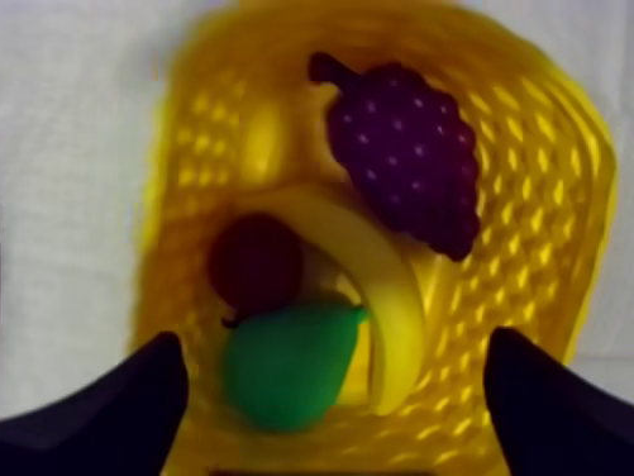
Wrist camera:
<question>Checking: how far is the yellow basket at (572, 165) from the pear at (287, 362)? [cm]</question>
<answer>About 15.4 centimetres.</answer>
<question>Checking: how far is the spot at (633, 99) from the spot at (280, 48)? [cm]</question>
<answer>About 23.9 centimetres.</answer>
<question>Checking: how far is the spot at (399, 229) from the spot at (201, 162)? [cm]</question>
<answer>About 10.1 centimetres.</answer>
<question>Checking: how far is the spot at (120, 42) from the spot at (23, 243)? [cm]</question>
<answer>About 12.9 centimetres.</answer>
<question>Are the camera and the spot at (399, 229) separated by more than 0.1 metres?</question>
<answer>Yep.</answer>
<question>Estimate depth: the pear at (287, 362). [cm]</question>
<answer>I'd estimate 22.2 centimetres.</answer>
